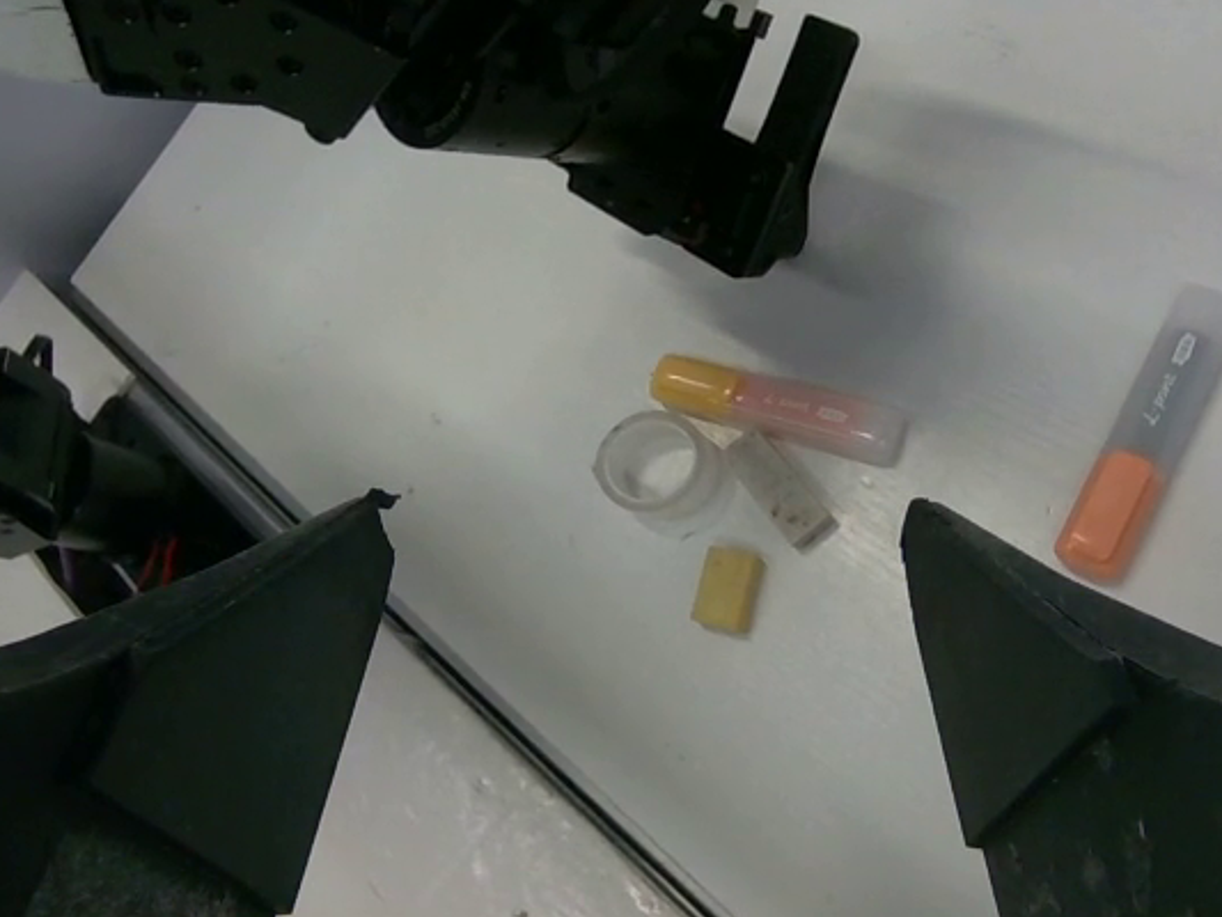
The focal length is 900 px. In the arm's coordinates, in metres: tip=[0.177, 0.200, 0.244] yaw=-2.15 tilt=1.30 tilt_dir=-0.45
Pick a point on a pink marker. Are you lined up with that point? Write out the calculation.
Pink marker: pixel (833, 422)
Spot straight below the gripper: (916, 669)
Error right in the picture ≈ -0.022 m
Error up in the picture ≈ 0.100 m
Picture right, in the arm's axes = (cos(yaw), sin(yaw)) = (cos(-2.15), sin(-2.15)) = (-0.547, -0.837)
Picture up, in the arm's axes = (-sin(yaw), cos(yaw)) = (0.837, -0.547)
Move = error right × picture right + error up × picture up = -0.022 × (-0.547, -0.837) + 0.100 × (0.837, -0.547) = (0.096, -0.036) m
Goal = tip + move = (0.177, 0.200) + (0.096, -0.036) = (0.273, 0.164) m
Distance to move = √(0.096² + (-0.036)²) = 0.103 m
Lined up (within 0.02 m)? 0.103 ≥ 0.02, so no
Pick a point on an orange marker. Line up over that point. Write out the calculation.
Orange marker: pixel (1170, 395)
Spot straight below the gripper: (916, 669)
Error right in the picture ≈ 0.103 m
Error up in the picture ≈ 0.090 m
Picture right, in the arm's axes = (cos(yaw), sin(yaw)) = (cos(-2.15), sin(-2.15)) = (-0.547, -0.837)
Picture up, in the arm's axes = (-sin(yaw), cos(yaw)) = (0.837, -0.547)
Move = error right × picture right + error up × picture up = 0.103 × (-0.547, -0.837) + 0.090 × (0.837, -0.547) = (0.019, -0.135) m
Goal = tip + move = (0.177, 0.200) + (0.019, -0.135) = (0.196, 0.065) m
Distance to move = √(0.019² + (-0.135)²) = 0.136 m
Already lined up (within 0.02 m)? 0.136 ≥ 0.02, so no
